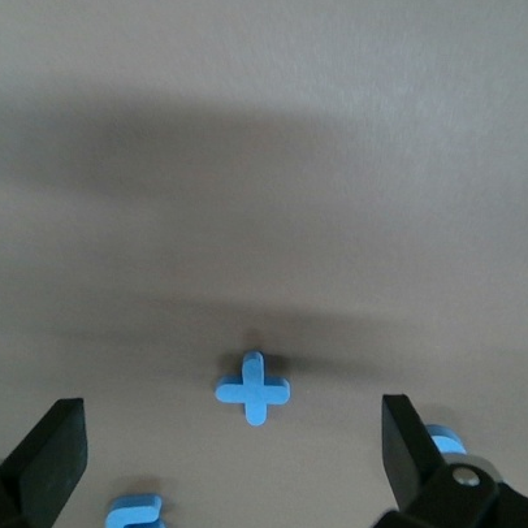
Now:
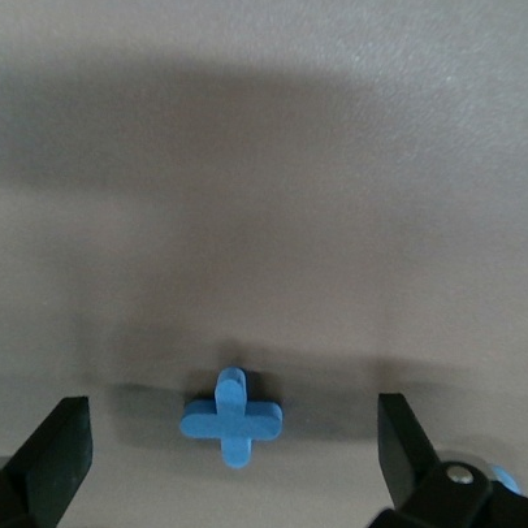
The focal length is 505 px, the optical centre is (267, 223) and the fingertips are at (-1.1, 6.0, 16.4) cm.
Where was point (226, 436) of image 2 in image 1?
[249, 401]
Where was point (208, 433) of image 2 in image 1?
[236, 399]
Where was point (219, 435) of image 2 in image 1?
[244, 400]
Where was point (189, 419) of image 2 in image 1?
[222, 388]
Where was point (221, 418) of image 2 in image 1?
[246, 387]
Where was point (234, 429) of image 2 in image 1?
[255, 396]
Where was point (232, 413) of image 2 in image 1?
[254, 383]
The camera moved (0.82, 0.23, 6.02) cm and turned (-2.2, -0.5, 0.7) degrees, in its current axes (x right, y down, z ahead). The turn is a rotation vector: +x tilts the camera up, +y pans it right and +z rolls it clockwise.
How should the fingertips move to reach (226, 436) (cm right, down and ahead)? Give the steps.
Match in image 1: (249, 401)
Lens distortion: small
Without the rotation = (249, 401) rotated by (2.2, 0.5, -0.7) degrees = (256, 380)
Disparity in y = 380 - 436 = -56 px
Pixels from centre = 380 - 223 = 157 px
Depth = (focal length × move down - pixels from centre × move ahead) / disparity = (505 × 0.23 - 157 × 6.02) / (-56) = (116.15 - 945.14) / (-56) = -828.99 / (-56) = 14.8 cm
Right of the camera = (x - centre x) × depth / focal length = (226 - 267) × 14.8 / 505 = -1.2 cm
Down from the camera = (y - centre y) × depth / focal length = (436 - 223) × 14.8 / 505 = 6.2 cm
From the fingertips = (right, down, depth) - fingertips = (-1.2, 6.2, 14.8) - (-1.1, 6.0, 16.4) = (-0.1, 0.2, -1.6) cm
Would closing now pinch that exact spot? yes
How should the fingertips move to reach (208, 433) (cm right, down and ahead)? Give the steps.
Match in image 1: (236, 399)
Lens distortion: small
Without the rotation = (236, 399) rotated by (2.2, 0.5, -0.7) degrees = (243, 378)
Disparity in y = 378 - 433 = -55 px
Pixels from centre = 378 - 223 = 155 px
Depth = (focal length × move down - pixels from centre × move ahead) / disparity = (505 × 0.23 - 155 × 6.02) / (-55) = (116.15 - 933.1) / (-55) = -816.95 / (-55) = 14.9 cm
Right of the camera = (x - centre x) × depth / focal length = (208 - 267) × 14.9 / 505 = -1.7 cm
Down from the camera = (y - centre y) × depth / focal length = (433 - 223) × 14.9 / 505 = 6.2 cm
From the fingertips = (right, down, depth) - fingertips = (-1.7, 6.2, 14.9) - (-1.1, 6.0, 16.4) = (-0.6, 0.2, -1.5) cm
Would closing now pinch that exact spot? yes
